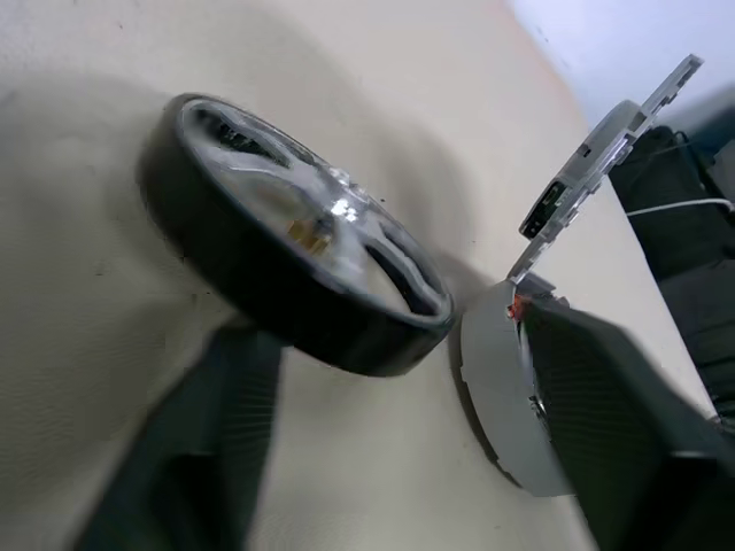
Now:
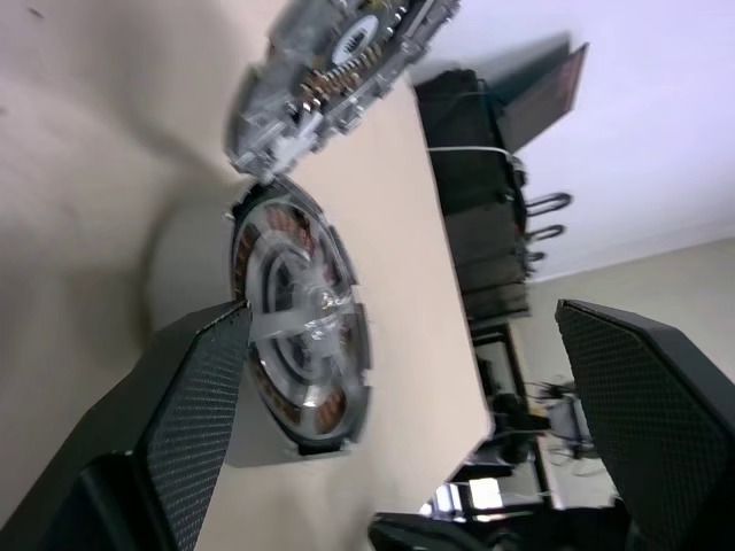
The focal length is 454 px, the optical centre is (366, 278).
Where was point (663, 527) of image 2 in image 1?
on the gripper
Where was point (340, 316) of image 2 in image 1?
hidden
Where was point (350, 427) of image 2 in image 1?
hidden
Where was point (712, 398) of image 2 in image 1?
on the gripper
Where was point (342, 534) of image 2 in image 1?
out of view
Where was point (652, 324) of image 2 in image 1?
on the gripper
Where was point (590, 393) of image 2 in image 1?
on the gripper
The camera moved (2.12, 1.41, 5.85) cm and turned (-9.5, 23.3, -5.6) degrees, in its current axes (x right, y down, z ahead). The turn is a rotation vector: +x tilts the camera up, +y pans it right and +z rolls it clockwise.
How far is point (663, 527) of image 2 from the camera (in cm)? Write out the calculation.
Same point in image 1: it moves with the camera, so can't triangulate
Depth by eye: about 6.9 cm
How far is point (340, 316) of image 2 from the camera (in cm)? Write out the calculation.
Same point in image 1: hidden, so can't triangulate
Depth by eye: about 17.5 cm
